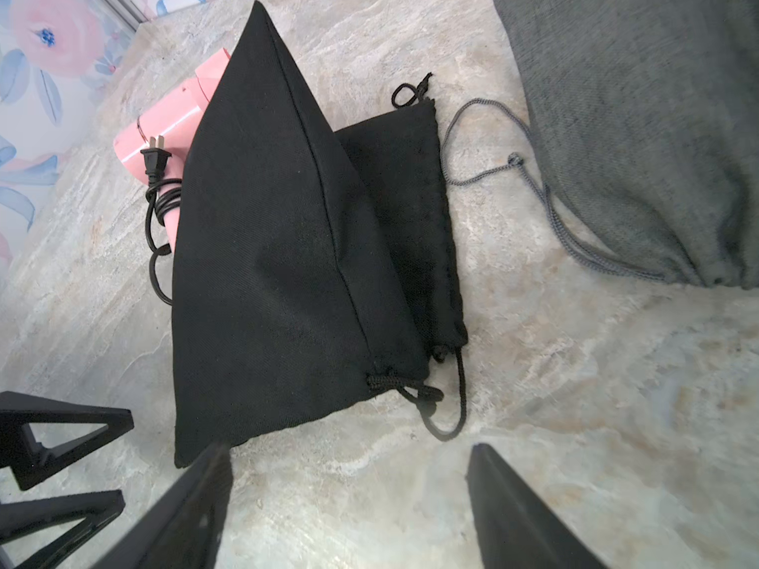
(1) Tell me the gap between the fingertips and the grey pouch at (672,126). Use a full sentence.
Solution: The Euclidean distance from the gripper fingertips to the grey pouch at (672,126) is 22.3 centimetres.
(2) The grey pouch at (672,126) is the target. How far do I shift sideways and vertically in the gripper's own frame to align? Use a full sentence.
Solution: The in-plane displacement from the gripper axis to the grey pouch at (672,126) amounts to 16.7 centimetres right and 7.3 centimetres up.
